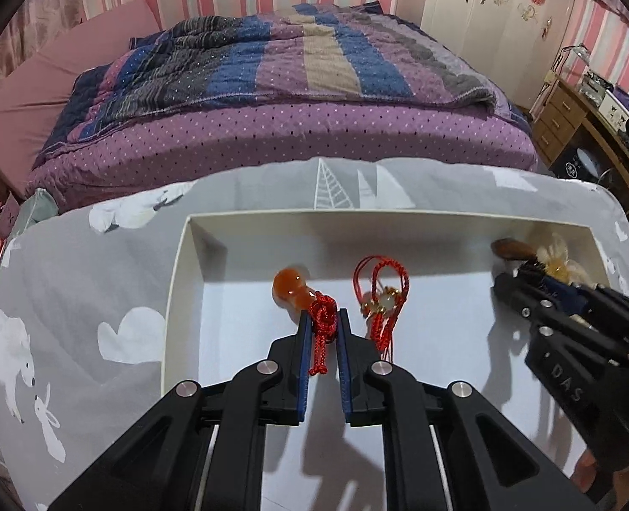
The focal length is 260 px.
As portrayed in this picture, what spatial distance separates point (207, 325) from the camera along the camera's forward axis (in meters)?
0.131

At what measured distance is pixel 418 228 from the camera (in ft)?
0.449

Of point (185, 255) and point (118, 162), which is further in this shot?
point (118, 162)

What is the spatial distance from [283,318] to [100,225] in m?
0.169

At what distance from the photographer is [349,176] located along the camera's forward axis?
176mm

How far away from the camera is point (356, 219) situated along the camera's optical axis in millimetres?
130

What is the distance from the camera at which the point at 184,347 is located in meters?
0.110

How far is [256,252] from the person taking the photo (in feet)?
0.471

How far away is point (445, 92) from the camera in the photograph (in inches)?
26.46

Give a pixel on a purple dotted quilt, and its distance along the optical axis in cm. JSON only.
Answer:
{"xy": [280, 129], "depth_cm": 66.1}

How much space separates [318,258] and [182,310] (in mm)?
78

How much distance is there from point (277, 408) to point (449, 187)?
195 mm

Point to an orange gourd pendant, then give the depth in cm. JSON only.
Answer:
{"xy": [291, 289], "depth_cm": 13.4}

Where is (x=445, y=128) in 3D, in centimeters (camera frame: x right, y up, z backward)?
(41.2, 40.3, -68.0)

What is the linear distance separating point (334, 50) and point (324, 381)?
1.134m

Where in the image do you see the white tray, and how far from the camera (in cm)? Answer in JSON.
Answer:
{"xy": [176, 281], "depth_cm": 11.0}

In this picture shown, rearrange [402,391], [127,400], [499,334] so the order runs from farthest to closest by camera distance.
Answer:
[499,334] → [127,400] → [402,391]

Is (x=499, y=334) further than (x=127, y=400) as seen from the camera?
Yes

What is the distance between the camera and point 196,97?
25.54 inches

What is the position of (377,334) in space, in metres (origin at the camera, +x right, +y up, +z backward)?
(0.032, -0.041, -0.128)
